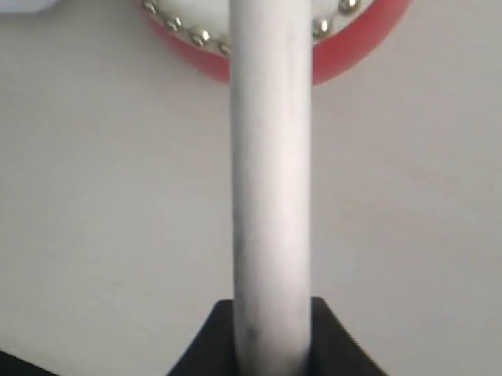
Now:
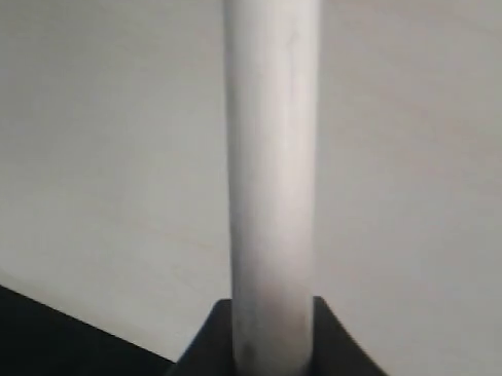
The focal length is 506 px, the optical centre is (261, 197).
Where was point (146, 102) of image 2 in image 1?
[154, 194]
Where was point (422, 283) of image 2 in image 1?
[350, 324]
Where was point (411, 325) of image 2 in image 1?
hidden
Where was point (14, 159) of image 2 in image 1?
[43, 239]
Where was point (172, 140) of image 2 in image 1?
[171, 221]
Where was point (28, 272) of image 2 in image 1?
[34, 337]
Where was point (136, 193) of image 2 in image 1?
[138, 263]
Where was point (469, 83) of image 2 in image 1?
[369, 181]
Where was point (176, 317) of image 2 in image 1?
[160, 370]
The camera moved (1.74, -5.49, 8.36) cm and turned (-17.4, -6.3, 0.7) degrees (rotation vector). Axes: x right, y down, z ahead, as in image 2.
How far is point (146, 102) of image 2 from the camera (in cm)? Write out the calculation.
In image 1: (154, 194)
Lens distortion: small
Without the rotation = (154, 194) rotated by (17.4, 6.3, -0.7) degrees = (207, 37)
Parallax in y = 37 - 102 = -65 px
Pixels from centre = 37 - 197 = -160 px
Depth = (focal length × move down - pixels from centre × move ahead) / parallax = (506 × (-5.49) - (-160) × 8.36) / (-65) = (-2777.94 - (-1337.6)) / (-65) = -1440.34 / (-65) = 22.2 cm
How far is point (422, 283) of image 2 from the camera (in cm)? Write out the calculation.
In image 1: (350, 324)
Lens distortion: small
Without the rotation = (350, 324) rotated by (17.4, 6.3, -0.7) degrees = (406, 167)
Parallax in y = 167 - 283 = -116 px
Pixels from centre = 167 - 197 = -30 px
Depth = (focal length × move down - pixels from centre × move ahead) / parallax = (506 × (-5.49) - (-30) × 8.36) / (-116) = (-2777.94 - (-250.8)) / (-116) = -2527.14 / (-116) = 21.8 cm
